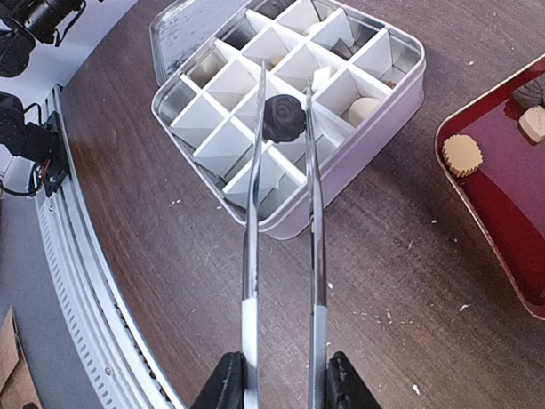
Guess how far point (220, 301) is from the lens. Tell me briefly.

It's roughly 25.1 centimetres from the lens.

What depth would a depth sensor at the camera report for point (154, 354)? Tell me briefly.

Maybe 26.6 centimetres.

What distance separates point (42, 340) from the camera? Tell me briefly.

It's 35.1 centimetres away.

